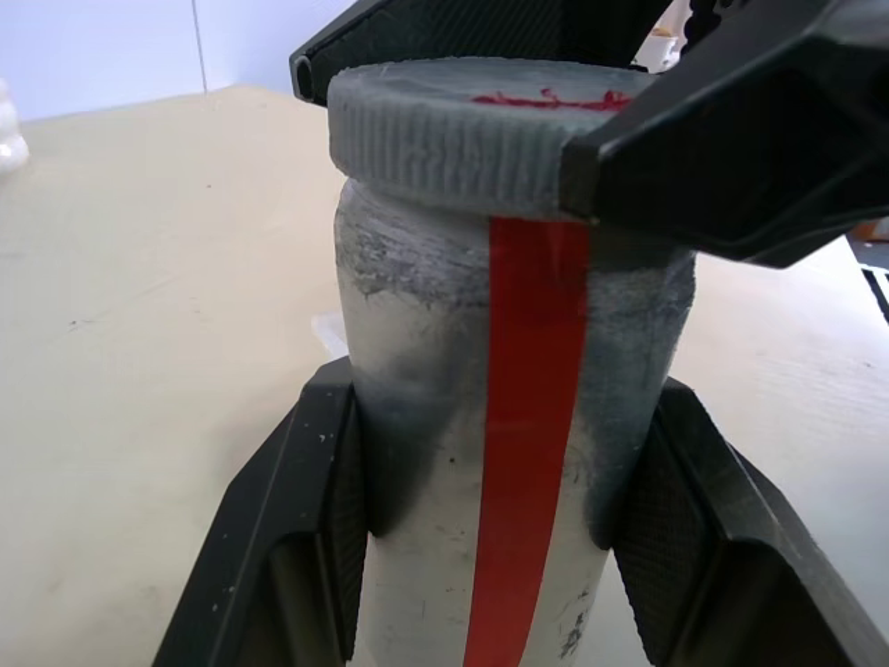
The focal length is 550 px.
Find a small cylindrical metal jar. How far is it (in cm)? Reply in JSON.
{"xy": [489, 549], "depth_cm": 7.0}
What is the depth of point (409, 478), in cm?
6.9
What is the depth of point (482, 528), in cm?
6.8
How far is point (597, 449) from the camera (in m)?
0.064
